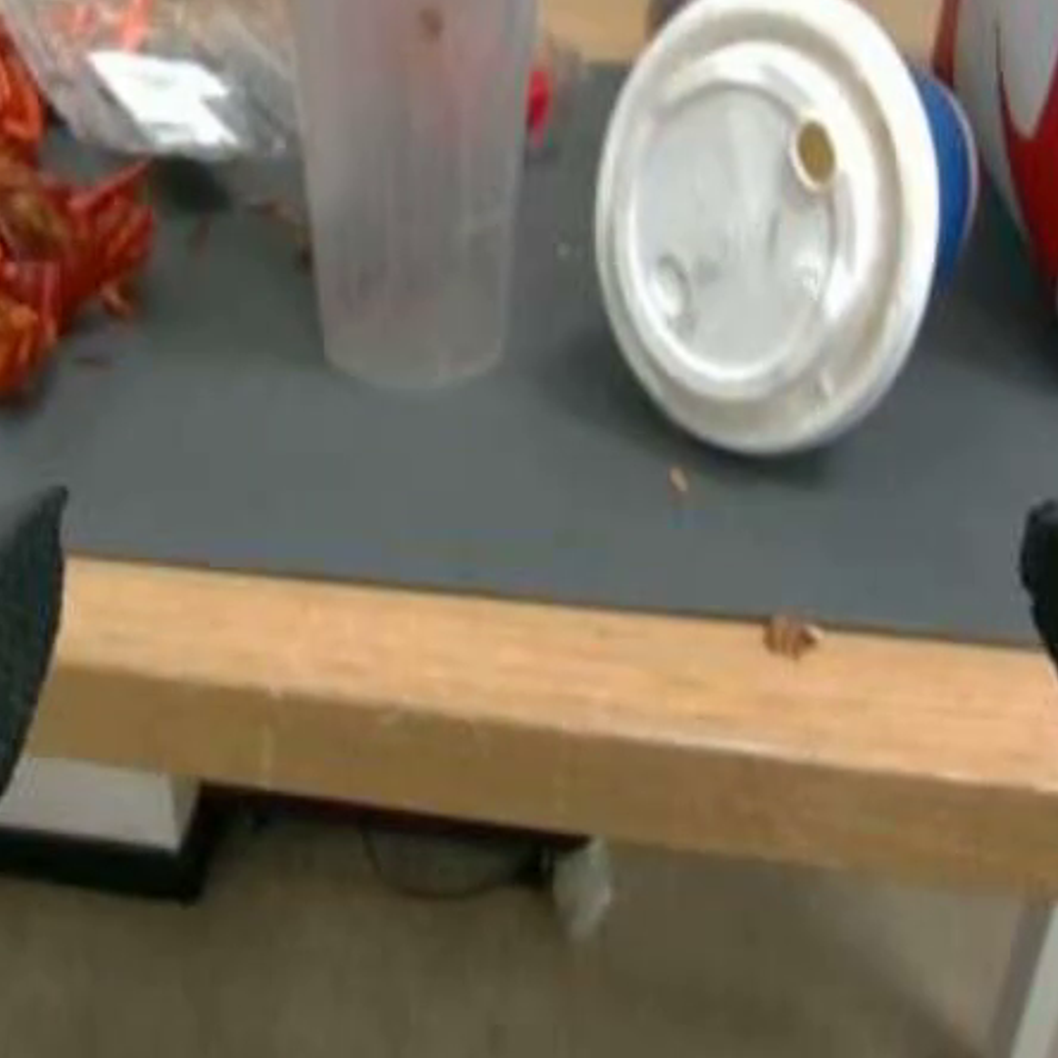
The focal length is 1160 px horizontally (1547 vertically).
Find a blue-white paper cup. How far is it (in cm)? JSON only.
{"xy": [785, 177], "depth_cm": 27.8}
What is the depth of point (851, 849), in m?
0.231
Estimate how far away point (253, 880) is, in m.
1.256
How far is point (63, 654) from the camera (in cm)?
25.2
